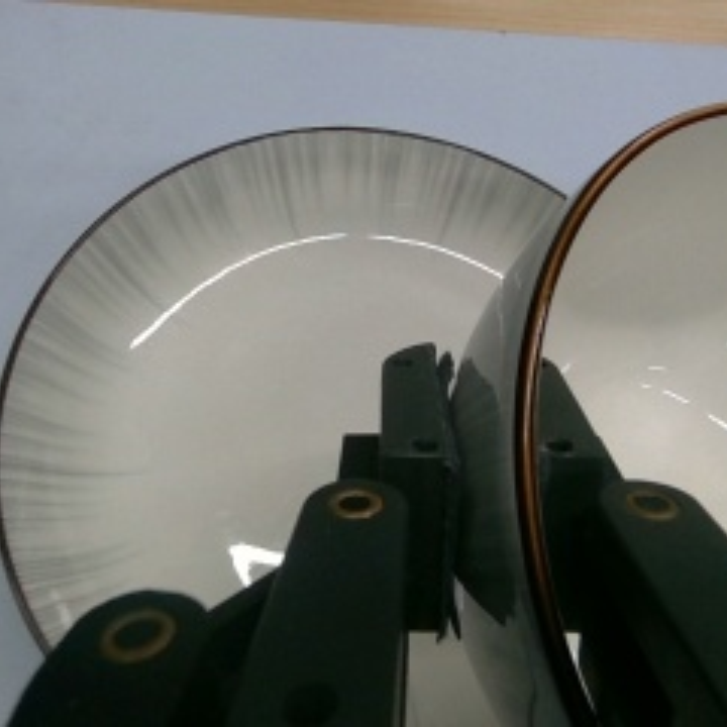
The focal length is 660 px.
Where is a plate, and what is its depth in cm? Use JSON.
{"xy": [313, 249], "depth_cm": 20.4}
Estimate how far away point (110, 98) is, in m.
0.230
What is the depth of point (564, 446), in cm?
7.5
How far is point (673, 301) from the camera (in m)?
0.121
